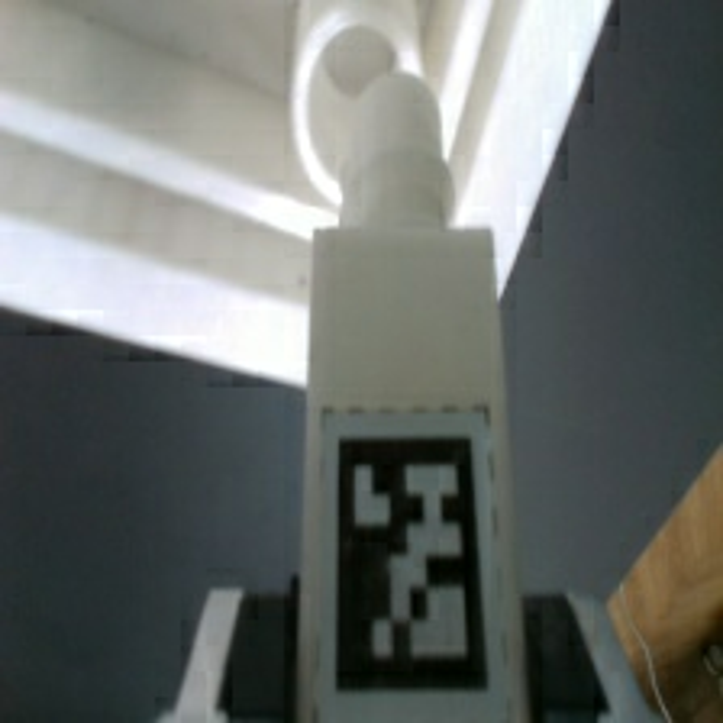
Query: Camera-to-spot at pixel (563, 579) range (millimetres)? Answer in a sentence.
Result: The camera is 295 mm from the spot at pixel (563, 579).
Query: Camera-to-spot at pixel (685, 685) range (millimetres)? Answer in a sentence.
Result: The camera is 2066 mm from the spot at pixel (685, 685).
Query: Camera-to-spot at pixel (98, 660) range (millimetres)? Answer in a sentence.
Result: The camera is 312 mm from the spot at pixel (98, 660).
